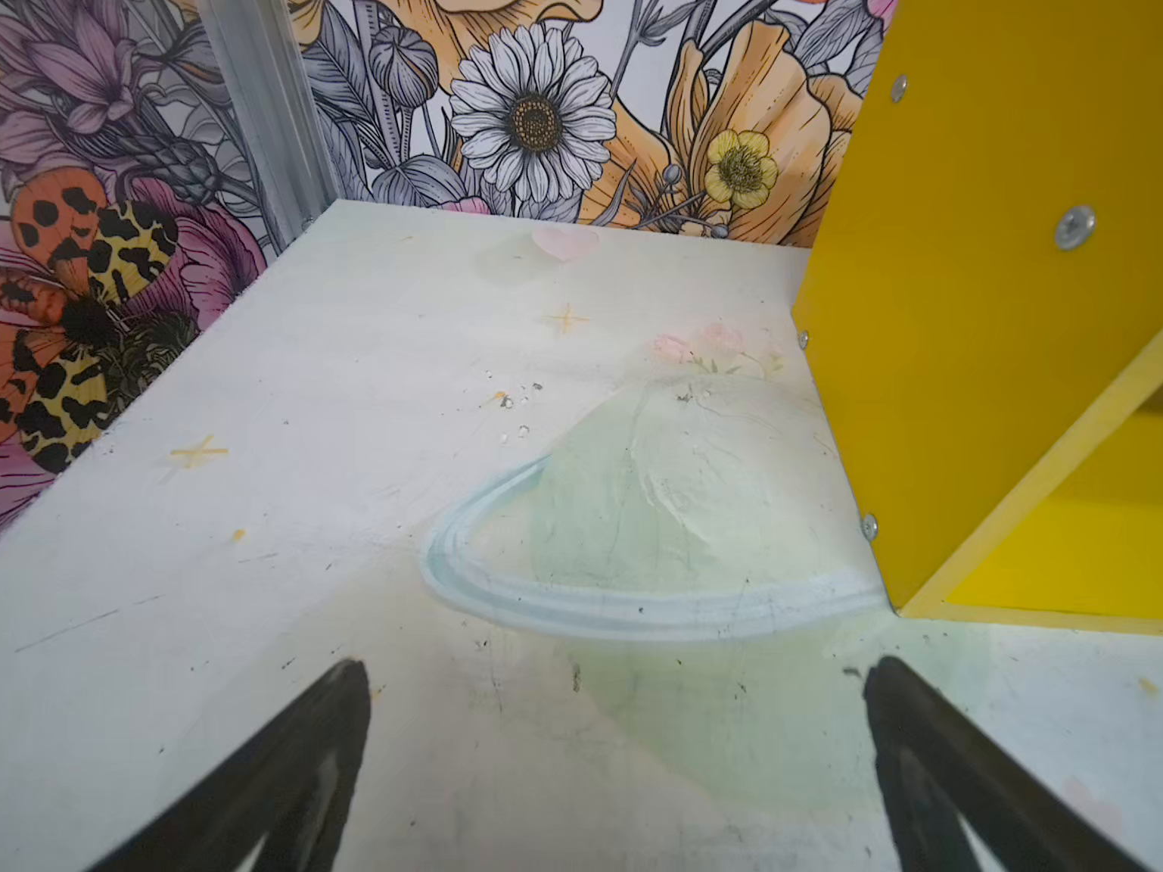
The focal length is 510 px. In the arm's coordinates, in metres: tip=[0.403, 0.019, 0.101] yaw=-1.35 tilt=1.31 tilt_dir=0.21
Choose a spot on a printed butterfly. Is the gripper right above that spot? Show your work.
Printed butterfly: at (20, 375)
Spot straight below the gripper: (594, 818)
Error right in the image ≈ -0.282 m
Error up in the image ≈ 0.155 m
Image right, in the arm's axes = (cos(yaw), sin(yaw)) = (cos(-1.35), sin(-1.35)) = (0.219, -0.976)
Image up, in the arm's axes = (-sin(yaw), cos(yaw)) = (0.976, 0.219)
Move = error right × image right + error up × image up = -0.282 × (0.219, -0.976) + 0.155 × (0.976, 0.219) = (0.090, 0.309) m
Target = tip + move = (0.403, 0.019) + (0.090, 0.309) = (0.493, 0.328) m
Length of the move = √(0.090² + 0.309²) = 0.322 m
Lined up (within 0.02 m)? 0.322 ≥ 0.02, so no
